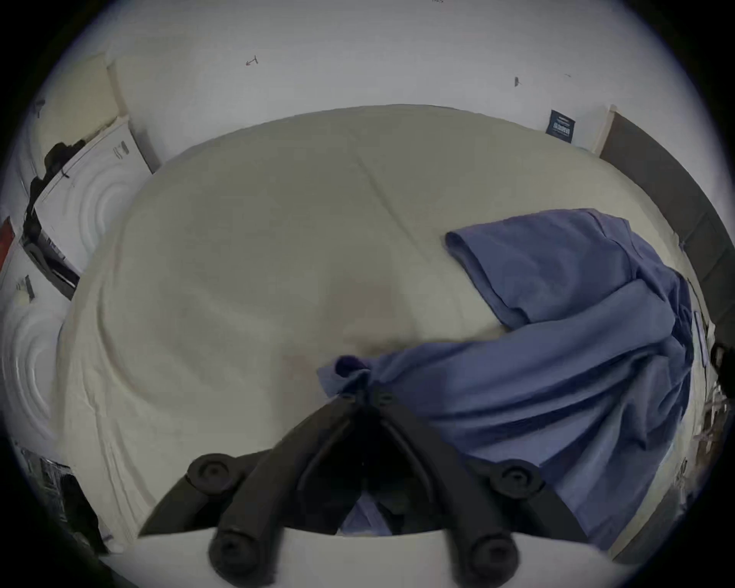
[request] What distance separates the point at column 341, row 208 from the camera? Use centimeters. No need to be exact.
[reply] It's 20 centimeters away.
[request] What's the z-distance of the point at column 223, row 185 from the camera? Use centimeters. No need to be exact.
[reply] Depth: 26 centimeters.
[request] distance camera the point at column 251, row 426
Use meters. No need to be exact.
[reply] The depth is 0.10 meters.
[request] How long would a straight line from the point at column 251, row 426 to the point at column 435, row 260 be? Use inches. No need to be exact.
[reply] ~7 inches
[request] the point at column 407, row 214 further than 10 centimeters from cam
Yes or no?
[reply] yes
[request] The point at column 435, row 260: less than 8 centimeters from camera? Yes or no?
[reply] no
